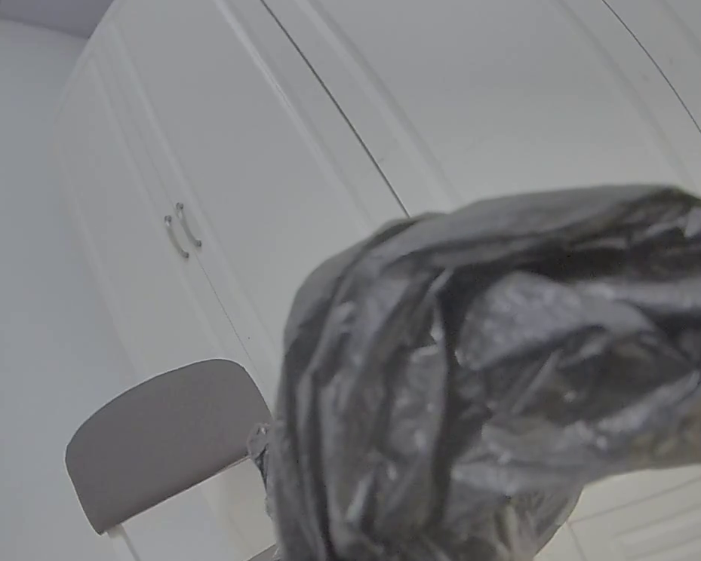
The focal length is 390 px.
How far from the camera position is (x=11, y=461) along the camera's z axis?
28.56 inches

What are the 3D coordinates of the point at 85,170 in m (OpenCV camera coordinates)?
(-0.724, -0.337, 0.977)

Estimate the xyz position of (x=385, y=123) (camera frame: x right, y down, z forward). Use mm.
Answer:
(50, -236, 582)

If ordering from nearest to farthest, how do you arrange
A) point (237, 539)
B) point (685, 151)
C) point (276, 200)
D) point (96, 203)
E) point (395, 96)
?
point (685, 151) → point (395, 96) → point (276, 200) → point (237, 539) → point (96, 203)

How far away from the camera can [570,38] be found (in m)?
0.455

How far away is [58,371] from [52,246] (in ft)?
1.516

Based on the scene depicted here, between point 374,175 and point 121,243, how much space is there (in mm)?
682

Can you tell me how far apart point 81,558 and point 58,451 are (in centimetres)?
29.1

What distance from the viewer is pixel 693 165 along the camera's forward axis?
1.297 feet

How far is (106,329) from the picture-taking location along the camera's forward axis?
1.154 meters

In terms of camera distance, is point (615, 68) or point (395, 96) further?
point (395, 96)

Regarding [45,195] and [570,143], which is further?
[45,195]

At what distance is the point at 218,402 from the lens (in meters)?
0.647

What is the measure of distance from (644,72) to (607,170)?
0.145 meters

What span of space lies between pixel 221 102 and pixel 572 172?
0.617 metres

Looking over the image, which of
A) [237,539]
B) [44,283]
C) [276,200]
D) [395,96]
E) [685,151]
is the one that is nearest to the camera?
[685,151]

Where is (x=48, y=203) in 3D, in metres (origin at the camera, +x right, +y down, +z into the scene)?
(-1.066, -0.326, 1.215)

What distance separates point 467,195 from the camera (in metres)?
0.536

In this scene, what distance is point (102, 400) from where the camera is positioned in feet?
3.316

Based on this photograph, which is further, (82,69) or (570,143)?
(82,69)

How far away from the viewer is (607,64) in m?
0.436

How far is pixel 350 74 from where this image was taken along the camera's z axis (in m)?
0.602

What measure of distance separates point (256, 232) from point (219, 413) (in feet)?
1.076
